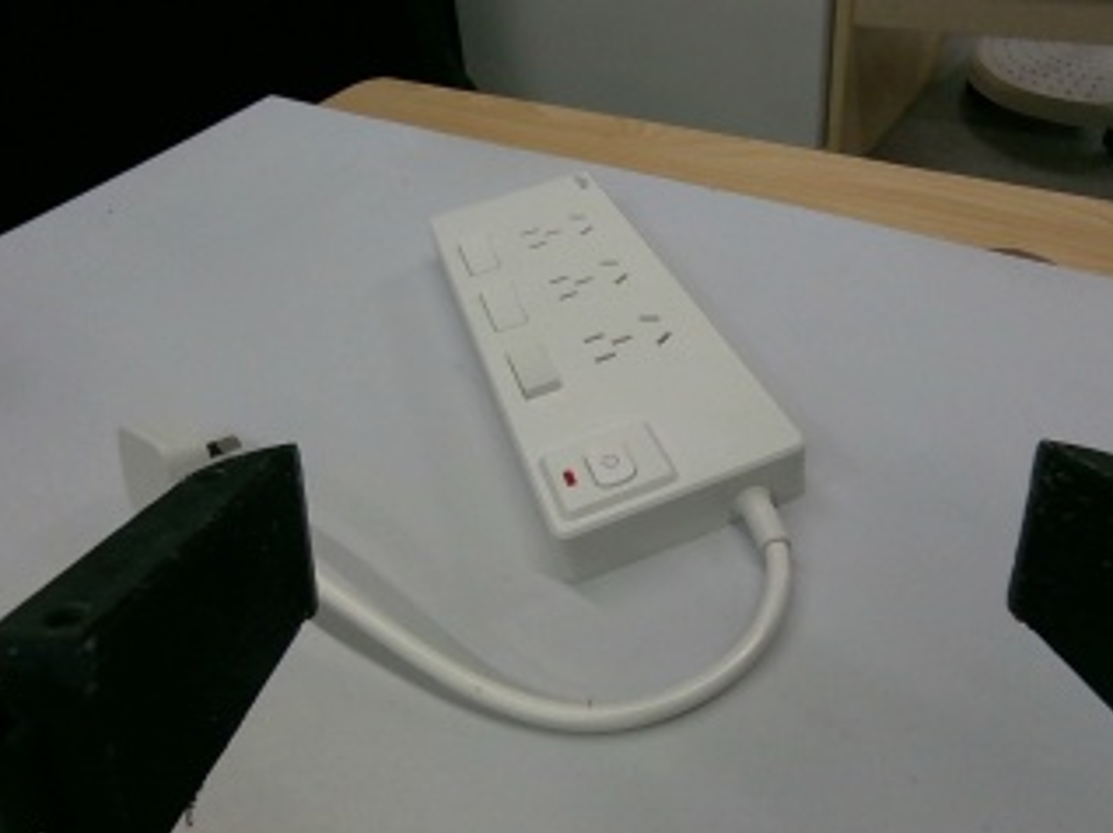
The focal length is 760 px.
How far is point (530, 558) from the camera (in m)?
0.25
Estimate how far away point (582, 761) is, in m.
0.20
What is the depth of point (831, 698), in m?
0.20
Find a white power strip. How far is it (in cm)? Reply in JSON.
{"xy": [649, 428], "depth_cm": 25.2}
